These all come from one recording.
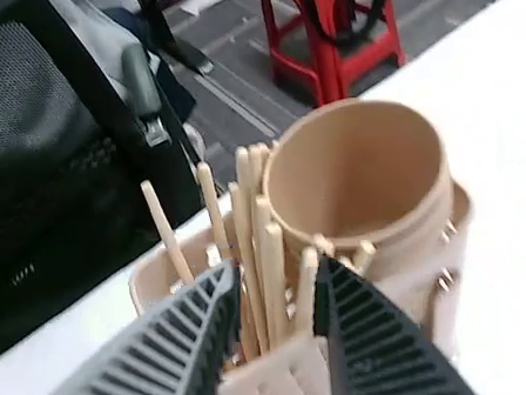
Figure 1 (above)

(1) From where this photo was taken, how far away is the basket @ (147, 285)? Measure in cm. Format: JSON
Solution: {"estimate_cm": 25.2}
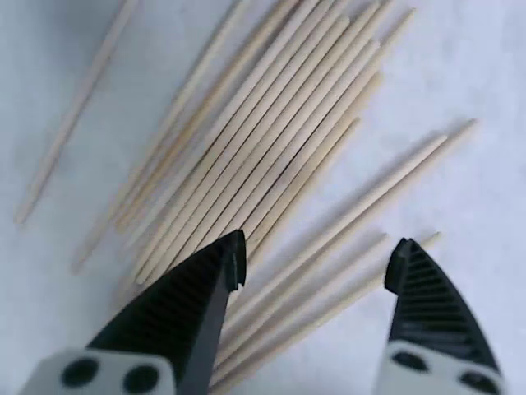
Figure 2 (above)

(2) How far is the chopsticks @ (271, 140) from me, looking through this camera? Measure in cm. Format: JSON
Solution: {"estimate_cm": 18.0}
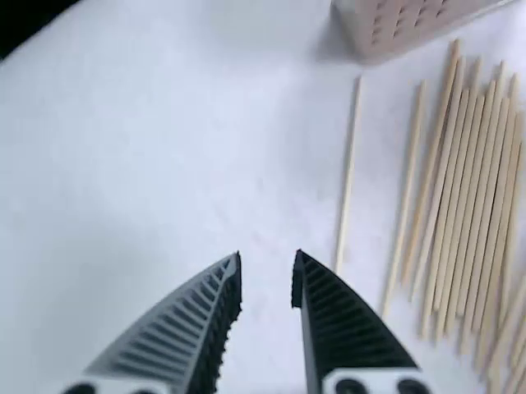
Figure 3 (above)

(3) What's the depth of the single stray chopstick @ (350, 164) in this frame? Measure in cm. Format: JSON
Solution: {"estimate_cm": 30.7}
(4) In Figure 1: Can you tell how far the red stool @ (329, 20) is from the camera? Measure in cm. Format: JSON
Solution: {"estimate_cm": 140.4}
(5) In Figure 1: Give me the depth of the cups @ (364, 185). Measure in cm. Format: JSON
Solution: {"estimate_cm": 26.1}
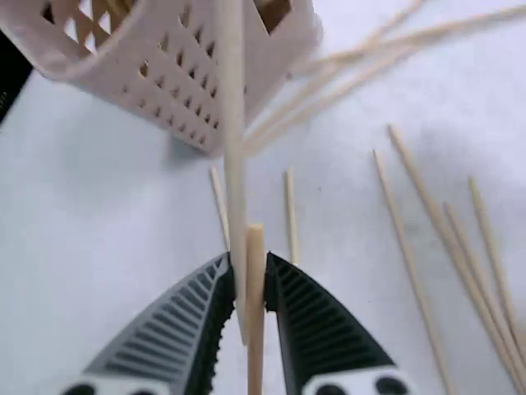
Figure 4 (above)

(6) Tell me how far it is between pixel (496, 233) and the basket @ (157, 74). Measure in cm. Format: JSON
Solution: {"estimate_cm": 24.1}
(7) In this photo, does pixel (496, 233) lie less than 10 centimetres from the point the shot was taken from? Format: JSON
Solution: {"estimate": false}
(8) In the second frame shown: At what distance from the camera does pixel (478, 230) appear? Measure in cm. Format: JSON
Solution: {"estimate_cm": 17.4}
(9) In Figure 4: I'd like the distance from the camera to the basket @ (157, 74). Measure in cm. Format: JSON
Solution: {"estimate_cm": 20.1}
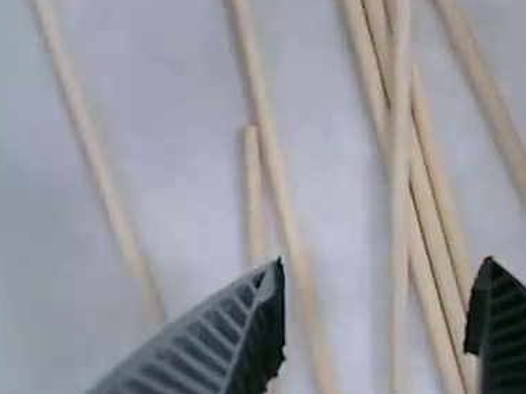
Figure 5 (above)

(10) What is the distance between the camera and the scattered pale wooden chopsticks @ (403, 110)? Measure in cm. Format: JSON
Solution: {"estimate_cm": 18.4}
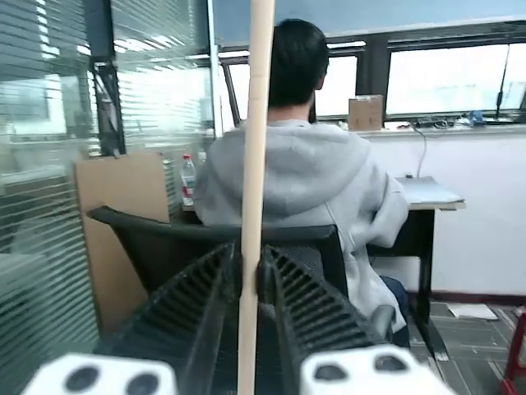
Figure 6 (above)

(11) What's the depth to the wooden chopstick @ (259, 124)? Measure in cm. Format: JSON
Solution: {"estimate_cm": 11.9}
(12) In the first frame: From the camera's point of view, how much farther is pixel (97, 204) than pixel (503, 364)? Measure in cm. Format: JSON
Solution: {"estimate_cm": 46.6}
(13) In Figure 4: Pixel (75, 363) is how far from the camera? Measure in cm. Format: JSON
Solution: {"estimate_cm": 33.6}
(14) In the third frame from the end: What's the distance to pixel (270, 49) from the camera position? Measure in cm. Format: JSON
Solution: {"estimate_cm": 26.6}
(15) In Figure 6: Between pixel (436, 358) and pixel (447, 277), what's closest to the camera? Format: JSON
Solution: {"estimate": "pixel (436, 358)"}
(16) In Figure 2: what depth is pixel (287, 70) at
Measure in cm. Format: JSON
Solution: {"estimate_cm": 17.2}
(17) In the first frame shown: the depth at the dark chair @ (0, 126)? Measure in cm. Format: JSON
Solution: {"estimate_cm": 60.3}
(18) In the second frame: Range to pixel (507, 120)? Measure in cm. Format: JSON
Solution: {"estimate_cm": 16.3}
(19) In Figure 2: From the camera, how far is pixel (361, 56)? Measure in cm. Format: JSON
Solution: {"estimate_cm": 16.7}
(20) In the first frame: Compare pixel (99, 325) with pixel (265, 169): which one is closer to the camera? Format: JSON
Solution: {"estimate": "pixel (265, 169)"}
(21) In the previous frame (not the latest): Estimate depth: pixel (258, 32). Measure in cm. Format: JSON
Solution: {"estimate_cm": 19.2}
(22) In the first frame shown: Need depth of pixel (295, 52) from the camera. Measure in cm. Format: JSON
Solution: {"estimate_cm": 173.9}
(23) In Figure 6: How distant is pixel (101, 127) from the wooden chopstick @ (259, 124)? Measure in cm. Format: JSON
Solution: {"estimate_cm": 113.5}
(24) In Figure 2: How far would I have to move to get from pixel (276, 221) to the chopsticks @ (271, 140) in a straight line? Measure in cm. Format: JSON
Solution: {"estimate_cm": 4.1}
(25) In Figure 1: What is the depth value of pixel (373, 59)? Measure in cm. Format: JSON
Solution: {"estimate_cm": 155.5}
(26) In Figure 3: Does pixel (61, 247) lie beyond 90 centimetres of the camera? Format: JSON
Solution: {"estimate": false}
